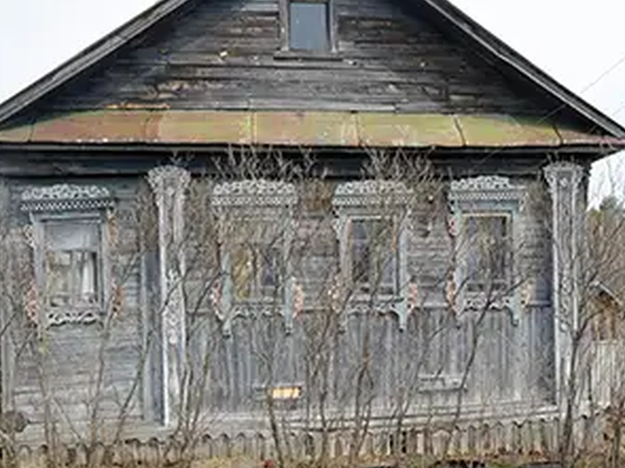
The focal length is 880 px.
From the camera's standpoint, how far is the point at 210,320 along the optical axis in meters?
12.1

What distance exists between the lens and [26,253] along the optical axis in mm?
12693

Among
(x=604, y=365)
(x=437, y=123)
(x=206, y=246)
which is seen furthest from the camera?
(x=604, y=365)

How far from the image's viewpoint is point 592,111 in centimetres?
1267

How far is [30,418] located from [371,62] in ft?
23.1

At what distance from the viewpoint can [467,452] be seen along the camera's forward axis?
463 inches

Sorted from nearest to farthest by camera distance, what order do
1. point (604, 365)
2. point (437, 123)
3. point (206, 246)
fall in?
point (206, 246)
point (437, 123)
point (604, 365)

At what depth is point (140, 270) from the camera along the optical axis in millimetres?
12410

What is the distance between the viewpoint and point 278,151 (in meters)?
12.2

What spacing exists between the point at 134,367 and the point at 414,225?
4450 millimetres

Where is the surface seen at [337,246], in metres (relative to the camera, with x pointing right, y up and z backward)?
(0.37, -0.19, -12.71)

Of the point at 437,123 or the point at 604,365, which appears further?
the point at 604,365

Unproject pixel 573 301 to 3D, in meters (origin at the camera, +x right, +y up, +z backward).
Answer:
(3.64, -0.94, -11.93)

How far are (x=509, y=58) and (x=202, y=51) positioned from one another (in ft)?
14.8

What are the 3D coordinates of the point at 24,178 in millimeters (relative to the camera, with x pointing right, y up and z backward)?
(-3876, 720, -12772)

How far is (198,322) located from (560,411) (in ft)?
17.1

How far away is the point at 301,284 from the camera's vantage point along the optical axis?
12743 millimetres

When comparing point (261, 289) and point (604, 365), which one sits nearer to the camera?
point (261, 289)

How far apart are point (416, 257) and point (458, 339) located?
4.47 feet

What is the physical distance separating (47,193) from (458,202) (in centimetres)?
572

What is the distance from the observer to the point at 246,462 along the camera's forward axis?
11846 mm

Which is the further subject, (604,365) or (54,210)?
(604,365)

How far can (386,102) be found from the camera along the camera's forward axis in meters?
13.4
